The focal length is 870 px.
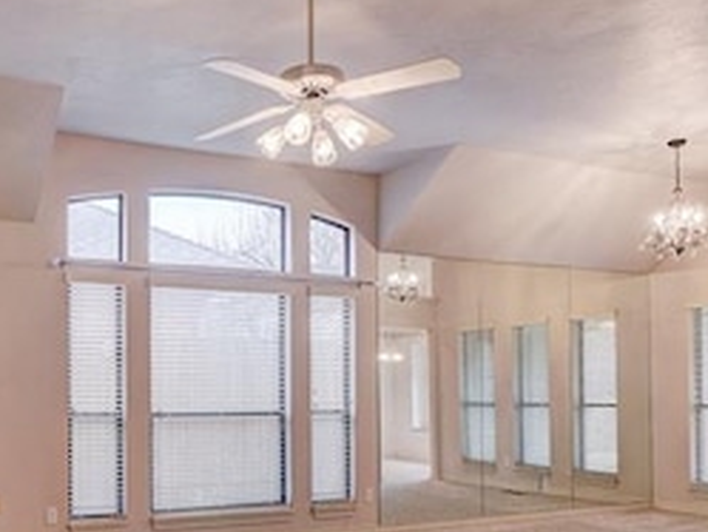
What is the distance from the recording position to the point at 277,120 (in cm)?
573

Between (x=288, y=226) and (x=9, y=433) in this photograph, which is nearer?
(x=9, y=433)

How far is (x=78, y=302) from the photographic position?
5.85 meters

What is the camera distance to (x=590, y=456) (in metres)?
8.60

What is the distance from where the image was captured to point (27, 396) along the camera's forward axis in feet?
18.2

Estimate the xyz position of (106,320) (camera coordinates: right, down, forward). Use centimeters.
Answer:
(-175, 38, 595)

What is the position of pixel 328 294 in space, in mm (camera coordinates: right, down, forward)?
(-231, 243, 6984)

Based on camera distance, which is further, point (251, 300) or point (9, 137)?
point (251, 300)

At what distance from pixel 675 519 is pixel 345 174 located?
13.9 feet

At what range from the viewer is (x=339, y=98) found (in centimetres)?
373

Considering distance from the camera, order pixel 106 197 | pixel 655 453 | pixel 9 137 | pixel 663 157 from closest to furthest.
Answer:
pixel 9 137 < pixel 106 197 < pixel 663 157 < pixel 655 453

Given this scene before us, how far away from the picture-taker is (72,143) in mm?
5922

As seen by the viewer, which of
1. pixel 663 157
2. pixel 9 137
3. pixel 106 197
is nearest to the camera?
pixel 9 137

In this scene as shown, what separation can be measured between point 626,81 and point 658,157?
6.47ft

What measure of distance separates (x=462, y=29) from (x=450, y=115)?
4.55 feet

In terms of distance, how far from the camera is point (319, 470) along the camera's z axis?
6787 millimetres

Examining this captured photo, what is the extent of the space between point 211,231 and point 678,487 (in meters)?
5.07

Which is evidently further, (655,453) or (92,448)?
(655,453)

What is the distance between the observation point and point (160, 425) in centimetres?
607

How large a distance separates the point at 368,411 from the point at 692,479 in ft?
11.0

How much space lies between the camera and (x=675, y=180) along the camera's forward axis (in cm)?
782

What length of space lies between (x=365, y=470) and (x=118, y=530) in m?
2.13

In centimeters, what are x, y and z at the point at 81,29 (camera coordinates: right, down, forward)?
(-135, -114, 428)
